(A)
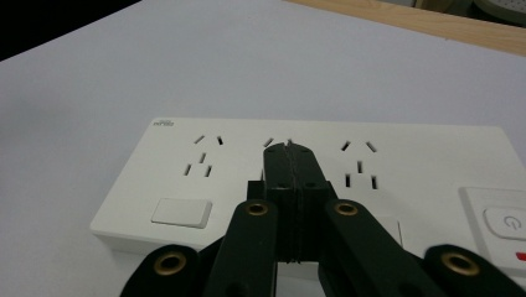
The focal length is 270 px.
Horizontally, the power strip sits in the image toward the right.
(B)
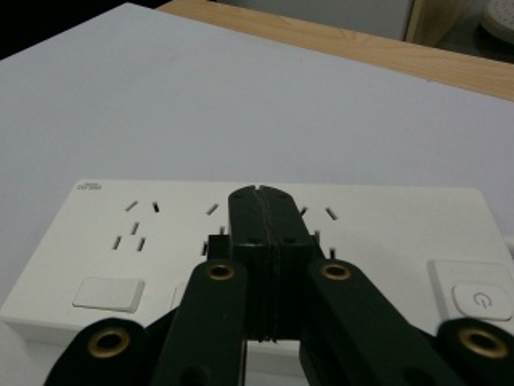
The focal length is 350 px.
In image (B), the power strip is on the left.
